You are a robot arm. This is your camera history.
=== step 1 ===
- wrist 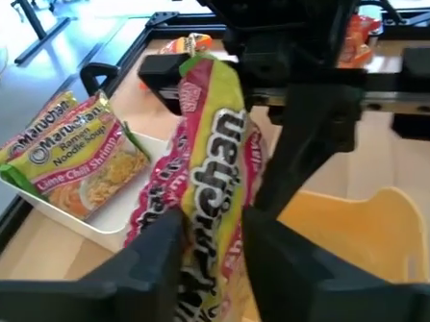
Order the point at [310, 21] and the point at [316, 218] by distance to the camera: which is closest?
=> the point at [310, 21]
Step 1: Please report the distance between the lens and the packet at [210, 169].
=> 10.5 centimetres
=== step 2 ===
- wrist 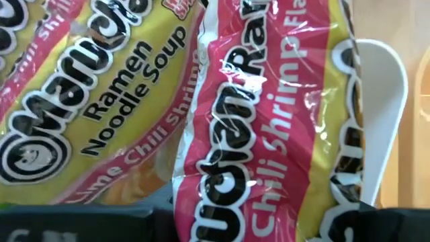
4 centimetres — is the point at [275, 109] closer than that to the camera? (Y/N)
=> N
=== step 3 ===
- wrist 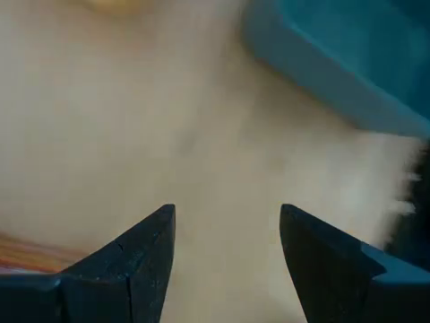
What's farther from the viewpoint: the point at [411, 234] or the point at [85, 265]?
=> the point at [411, 234]
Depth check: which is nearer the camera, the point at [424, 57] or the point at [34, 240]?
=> the point at [34, 240]
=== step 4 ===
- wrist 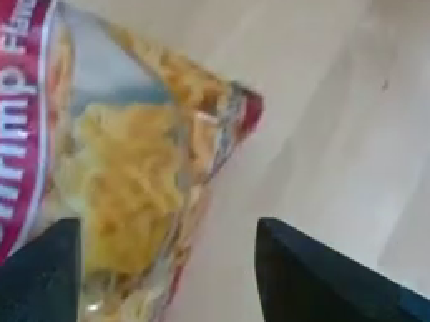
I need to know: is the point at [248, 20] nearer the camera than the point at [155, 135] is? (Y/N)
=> N
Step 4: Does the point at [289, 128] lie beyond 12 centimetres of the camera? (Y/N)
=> Y
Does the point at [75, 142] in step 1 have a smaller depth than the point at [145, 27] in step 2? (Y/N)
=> N
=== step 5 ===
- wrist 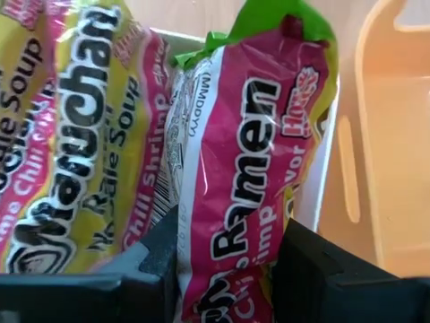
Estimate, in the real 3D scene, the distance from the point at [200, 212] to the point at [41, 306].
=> 3.6 centimetres
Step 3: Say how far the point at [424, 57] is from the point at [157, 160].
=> 27.9 centimetres
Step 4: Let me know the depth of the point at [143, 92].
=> 11.9 centimetres
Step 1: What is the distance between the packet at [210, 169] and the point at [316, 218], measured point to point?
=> 25.1 centimetres
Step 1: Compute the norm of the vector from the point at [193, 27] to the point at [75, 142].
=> 40.7 centimetres
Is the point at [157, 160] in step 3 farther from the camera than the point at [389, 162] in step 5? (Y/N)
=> Y
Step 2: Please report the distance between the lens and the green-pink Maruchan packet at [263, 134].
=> 6.1 centimetres
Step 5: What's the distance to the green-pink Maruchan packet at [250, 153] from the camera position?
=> 6.4 centimetres
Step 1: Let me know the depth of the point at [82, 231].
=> 33.6 centimetres
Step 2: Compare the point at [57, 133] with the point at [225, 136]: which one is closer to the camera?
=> the point at [225, 136]
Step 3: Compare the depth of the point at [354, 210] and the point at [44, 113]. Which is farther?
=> the point at [354, 210]
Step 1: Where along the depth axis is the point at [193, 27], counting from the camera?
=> 63.2 centimetres
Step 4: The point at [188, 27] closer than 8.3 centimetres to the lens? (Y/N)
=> N
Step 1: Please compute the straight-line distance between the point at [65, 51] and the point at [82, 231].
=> 258.1 centimetres
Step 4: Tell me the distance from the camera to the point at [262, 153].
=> 16.7 centimetres
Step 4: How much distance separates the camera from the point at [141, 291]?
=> 12.0 centimetres
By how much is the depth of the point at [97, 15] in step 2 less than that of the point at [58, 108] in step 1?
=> 27.5 centimetres
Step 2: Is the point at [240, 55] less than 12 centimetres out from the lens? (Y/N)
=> Y
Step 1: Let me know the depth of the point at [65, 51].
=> 245.7 centimetres
